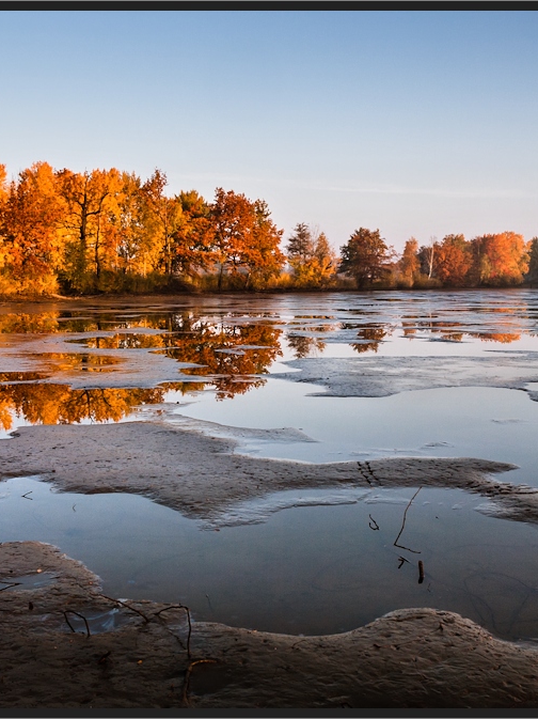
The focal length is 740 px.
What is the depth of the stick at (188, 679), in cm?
287.5
